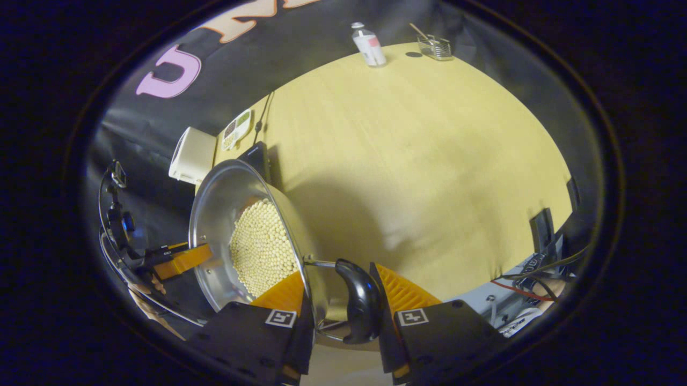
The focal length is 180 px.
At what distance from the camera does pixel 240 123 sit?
1.590 ft

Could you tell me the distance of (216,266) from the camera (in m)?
0.239

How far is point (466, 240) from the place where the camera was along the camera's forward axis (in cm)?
20.9

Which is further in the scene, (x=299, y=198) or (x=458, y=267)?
(x=299, y=198)

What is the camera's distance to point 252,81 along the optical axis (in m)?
0.409

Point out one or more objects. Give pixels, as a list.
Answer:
- bottle (368, 45)
- wire basket (435, 47)

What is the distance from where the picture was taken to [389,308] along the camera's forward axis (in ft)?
0.247

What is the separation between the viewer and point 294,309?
0.075 meters

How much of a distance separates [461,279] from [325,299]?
218 millimetres

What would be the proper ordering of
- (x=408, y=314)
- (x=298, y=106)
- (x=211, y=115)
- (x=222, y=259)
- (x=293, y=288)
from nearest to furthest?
(x=408, y=314) → (x=293, y=288) → (x=222, y=259) → (x=298, y=106) → (x=211, y=115)

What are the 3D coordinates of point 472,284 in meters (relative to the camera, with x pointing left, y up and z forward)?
(-0.207, -0.159, 0.183)

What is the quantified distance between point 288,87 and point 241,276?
2.115 feet

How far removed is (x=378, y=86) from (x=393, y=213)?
1.131ft

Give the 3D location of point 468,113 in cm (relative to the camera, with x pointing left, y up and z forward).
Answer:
(-25.9, 19.7, 24.3)

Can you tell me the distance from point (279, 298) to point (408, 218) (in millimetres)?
222

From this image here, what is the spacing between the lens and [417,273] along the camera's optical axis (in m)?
0.225

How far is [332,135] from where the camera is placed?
0.342m

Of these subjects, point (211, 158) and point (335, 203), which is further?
point (211, 158)
